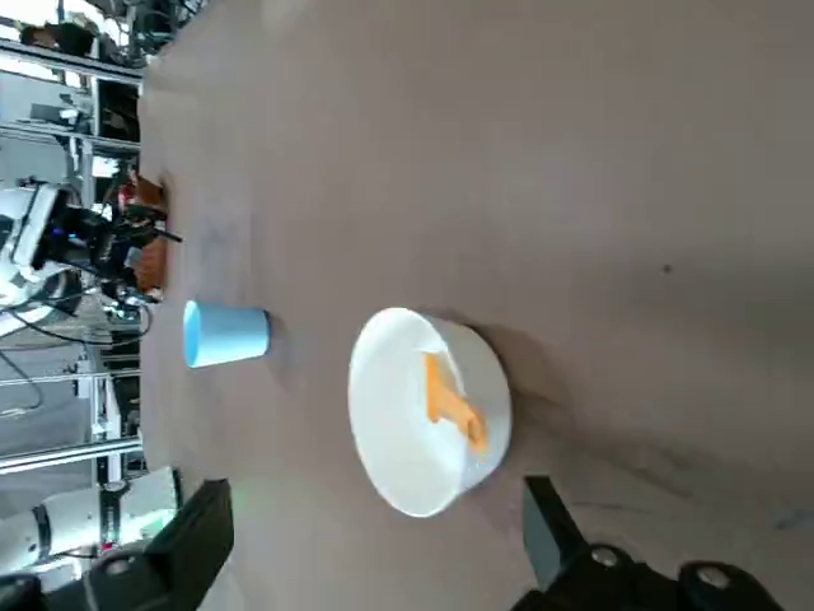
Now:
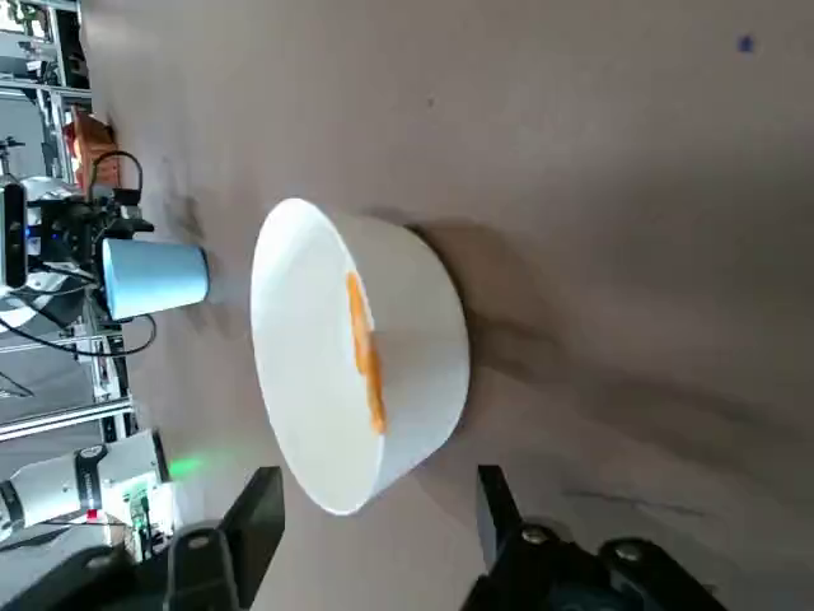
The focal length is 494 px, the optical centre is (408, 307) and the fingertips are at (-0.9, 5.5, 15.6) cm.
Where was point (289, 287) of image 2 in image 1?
[378, 360]
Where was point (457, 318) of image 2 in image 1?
[505, 391]
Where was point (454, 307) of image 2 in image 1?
[504, 384]
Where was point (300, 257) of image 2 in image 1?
[389, 342]
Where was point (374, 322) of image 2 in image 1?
[464, 392]
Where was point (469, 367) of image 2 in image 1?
[512, 423]
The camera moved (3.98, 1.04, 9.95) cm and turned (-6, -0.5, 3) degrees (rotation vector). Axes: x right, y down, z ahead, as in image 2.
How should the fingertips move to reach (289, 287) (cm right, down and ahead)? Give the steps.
Same point in image 1: (378, 360)
Lens distortion: small
With the camera's turn undone = (378, 360) rotated by (6, 0.5, -3) degrees = (384, 309)
Parallax in x = 384 - 289 = 95 px
Pixels from centre = 384 - 408 = -24 px
Depth = (focal length * move right - pixels from centre * move ahead) / parallax = (494 * 3.98 - (-24) * 9.95) / 95 = (1966.12 - (-238.8)) / 95 = 2204.92 / 95 = 23.2 cm
Right of the camera = (x - centre x) * depth / focal length = (289 - 408) * 23.2 / 494 = -5.6 cm
Down from the camera = (y - centre y) * depth / focal length = (287 - 307) * 23.2 / 494 = -0.9 cm
From the fingertips = (right, down, depth) - fingertips = (-5.6, -0.9, 23.2) - (-0.9, 5.5, 15.6) = (-4.7, -6.4, 7.6) cm
Would the fingertips close on that exact spot? no
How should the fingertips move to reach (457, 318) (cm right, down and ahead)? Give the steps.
Same point in image 1: (505, 391)
Lens distortion: small
With the camera's turn undone = (505, 391) rotated by (6, 0.5, -3) degrees = (511, 333)
Parallax in x = 511 - 457 = 54 px
Pixels from centre = 511 - 408 = 103 px
Depth = (focal length * move right - pixels from centre * move ahead) / parallax = (494 * 3.98 - 103 * 9.95) / 54 = (1966.12 - 1024.85) / 54 = 941.27 / 54 = 17.4 cm
Right of the camera = (x - centre x) * depth / focal length = (457 - 408) * 17.4 / 494 = 1.7 cm
Down from the camera = (y - centre y) * depth / focal length = (318 - 307) * 17.4 / 494 = 0.4 cm
From the fingertips = (right, down, depth) - fingertips = (1.7, 0.4, 17.4) - (-0.9, 5.5, 15.6) = (2.6, -5.1, 1.8) cm
Would the fingertips close on that exact spot? no
